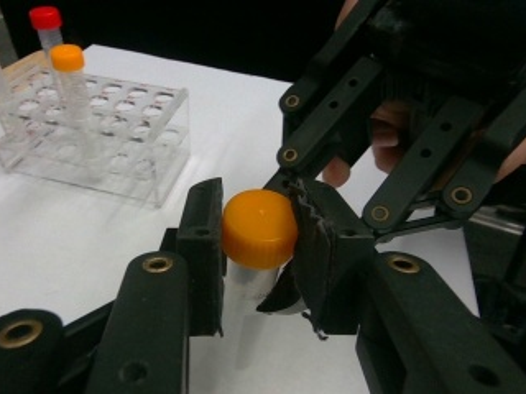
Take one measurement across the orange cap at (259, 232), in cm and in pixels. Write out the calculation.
Physical size ≈ 2.2 cm
Opposite edges: (259, 191), (259, 268)
Size in the image = 268 - 191 = 77 px
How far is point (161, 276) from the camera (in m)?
0.066
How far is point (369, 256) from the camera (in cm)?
7.4
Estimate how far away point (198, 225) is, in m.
0.079
